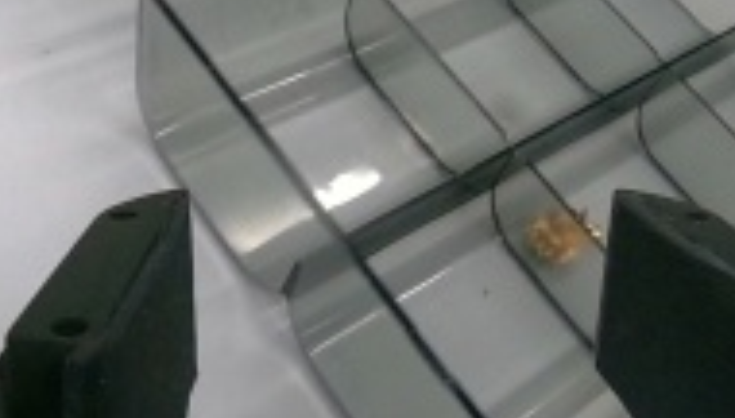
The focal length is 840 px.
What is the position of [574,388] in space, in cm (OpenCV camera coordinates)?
(4.7, 4.1, 19.1)

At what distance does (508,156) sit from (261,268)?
6.1cm

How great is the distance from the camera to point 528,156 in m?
0.206

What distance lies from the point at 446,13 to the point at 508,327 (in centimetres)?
9.6

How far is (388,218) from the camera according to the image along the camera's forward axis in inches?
7.22

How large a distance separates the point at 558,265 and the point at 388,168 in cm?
4.8

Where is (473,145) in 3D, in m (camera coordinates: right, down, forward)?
(0.025, -0.015, 0.203)

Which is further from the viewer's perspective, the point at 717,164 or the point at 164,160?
the point at 717,164

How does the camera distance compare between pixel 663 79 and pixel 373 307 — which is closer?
pixel 373 307

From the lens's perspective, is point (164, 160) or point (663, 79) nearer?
point (164, 160)

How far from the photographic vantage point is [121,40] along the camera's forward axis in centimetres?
21.2

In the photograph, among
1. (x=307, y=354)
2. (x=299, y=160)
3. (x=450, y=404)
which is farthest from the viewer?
(x=299, y=160)

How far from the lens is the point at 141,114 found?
0.202 m

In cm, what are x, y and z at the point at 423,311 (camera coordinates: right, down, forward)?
(1.3, 2.3, 18.9)

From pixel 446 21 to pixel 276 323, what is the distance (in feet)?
0.346

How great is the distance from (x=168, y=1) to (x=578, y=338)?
0.119 meters

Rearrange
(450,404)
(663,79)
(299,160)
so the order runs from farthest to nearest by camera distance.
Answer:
(663,79), (299,160), (450,404)

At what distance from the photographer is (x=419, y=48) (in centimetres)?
20.2

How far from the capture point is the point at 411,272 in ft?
0.634

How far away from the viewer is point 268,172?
0.154 m

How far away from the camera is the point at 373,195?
206 millimetres

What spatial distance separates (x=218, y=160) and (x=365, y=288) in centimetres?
4.6

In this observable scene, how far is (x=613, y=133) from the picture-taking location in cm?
23.3
